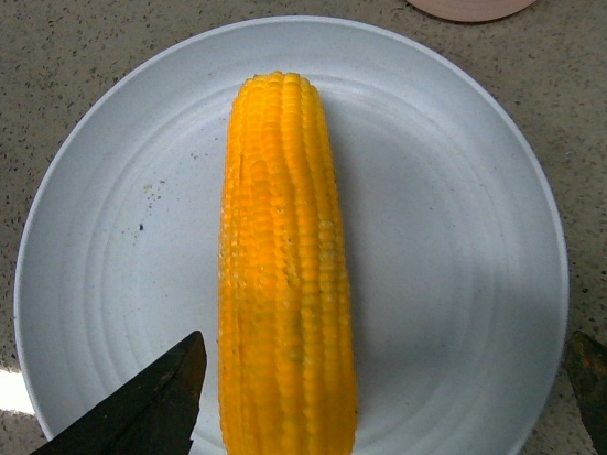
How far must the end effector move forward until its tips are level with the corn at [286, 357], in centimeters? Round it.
3 centimeters.

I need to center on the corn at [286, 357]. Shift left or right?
Left.

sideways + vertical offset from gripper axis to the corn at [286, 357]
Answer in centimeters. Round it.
Left 3 centimeters / down 3 centimeters.

